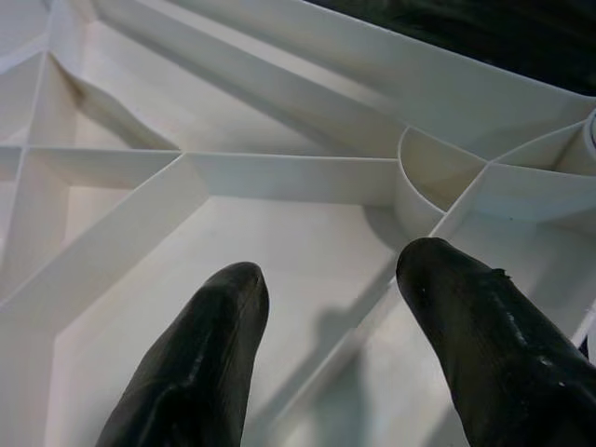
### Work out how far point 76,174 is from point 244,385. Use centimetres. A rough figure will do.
Approx. 20 centimeters.

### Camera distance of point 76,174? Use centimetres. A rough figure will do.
Approx. 22 centimeters.

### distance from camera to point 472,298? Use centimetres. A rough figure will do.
Approx. 7 centimeters.

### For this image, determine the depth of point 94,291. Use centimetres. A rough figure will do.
Approx. 19 centimeters.

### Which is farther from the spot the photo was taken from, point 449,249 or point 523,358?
Point 449,249.

